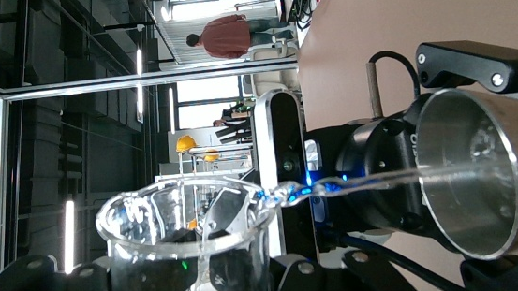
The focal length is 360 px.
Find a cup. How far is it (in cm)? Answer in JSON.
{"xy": [161, 279], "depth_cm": 9.7}
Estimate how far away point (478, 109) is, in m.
0.149
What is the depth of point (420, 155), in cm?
18.4
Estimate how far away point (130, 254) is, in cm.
9.6
